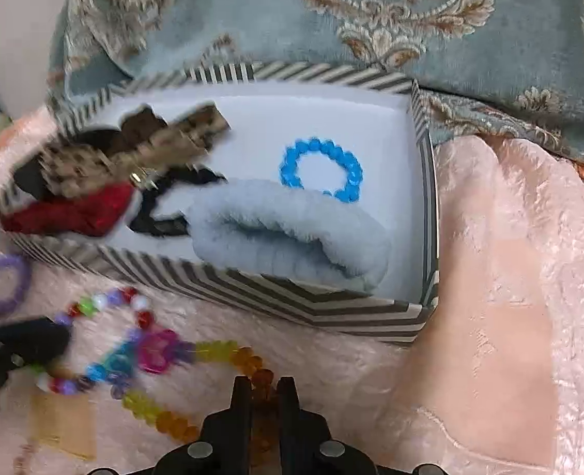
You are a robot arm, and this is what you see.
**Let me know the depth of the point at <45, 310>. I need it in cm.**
14.8 cm or so.

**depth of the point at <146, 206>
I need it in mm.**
I'd estimate 192 mm.

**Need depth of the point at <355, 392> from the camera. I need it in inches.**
4.6 in.

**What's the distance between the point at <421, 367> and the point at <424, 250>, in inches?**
Approximately 2.0 in.

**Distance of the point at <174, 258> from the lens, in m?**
Roughly 0.119 m.

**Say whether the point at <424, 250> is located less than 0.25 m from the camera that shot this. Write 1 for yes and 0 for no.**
1

